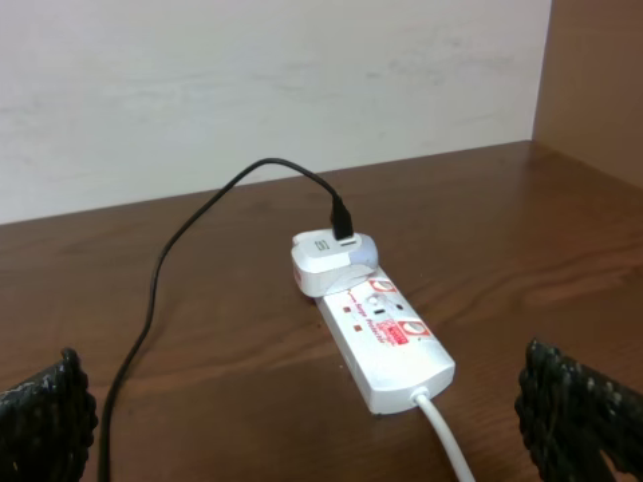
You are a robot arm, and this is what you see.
Tell me: the wooden side wall seen at (640, 93) or the socket seen at (387, 339), which is nearer the camera? socket
please estimate depth for point (399, 347)
Give it in centimetres. Roughly is fine. Leave out the unit. 30
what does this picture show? a white power strip with a charger plugged into it sits on a brown wooden surface, with a black cable running off to the left.
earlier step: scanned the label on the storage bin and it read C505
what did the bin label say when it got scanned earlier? it said C505
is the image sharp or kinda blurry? it's a bit soft, but the main things are still easy to make out.
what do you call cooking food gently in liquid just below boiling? simmering
Say how far the wooden side wall seen at (640, 93) is from the socket seen at (387, 339). Give it in centimetres. Roughly is fine. Leave out the unit. 49
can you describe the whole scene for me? a white power strip with red markings lies on a dark brown wooden surface, with a white adapter plugged into its far end and a black cable coming out of the adapter. a pale wall runs along the back and there's a brown panel on the right. two dark, textured gripper fingers poke in at the lower left and right edges.
